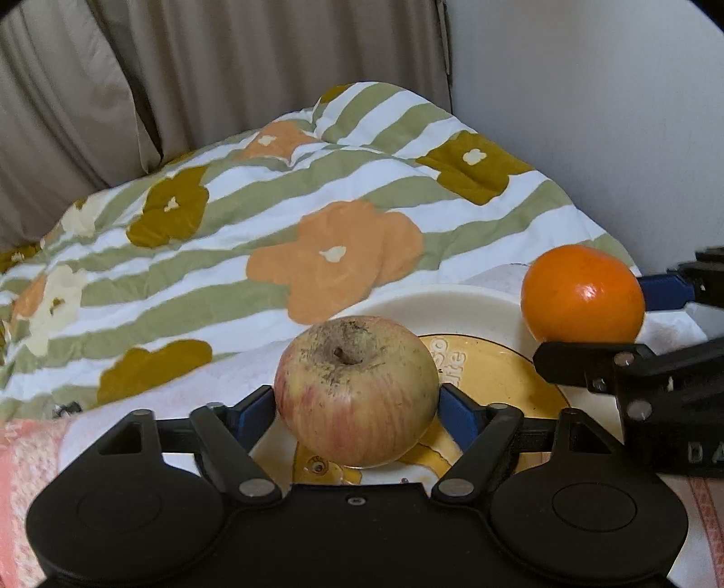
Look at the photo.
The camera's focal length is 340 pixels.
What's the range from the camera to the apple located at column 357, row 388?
Approx. 4.6 inches
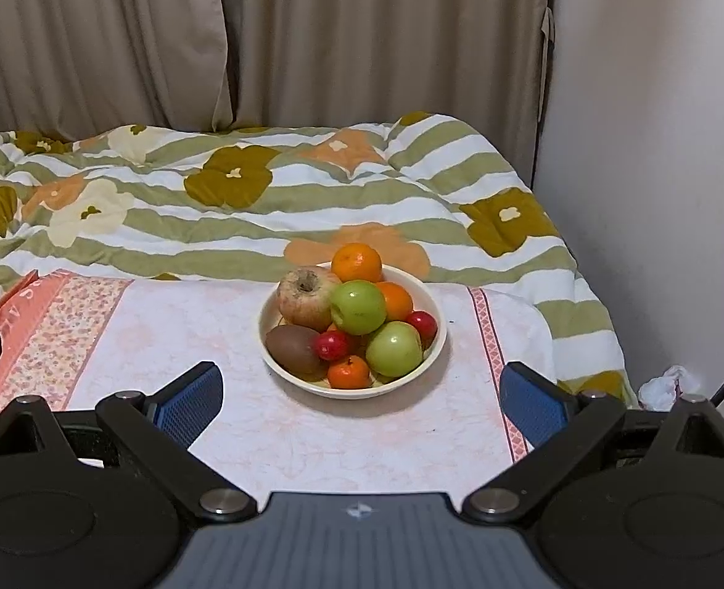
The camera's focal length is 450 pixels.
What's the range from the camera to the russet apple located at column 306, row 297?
Approx. 18.1 inches
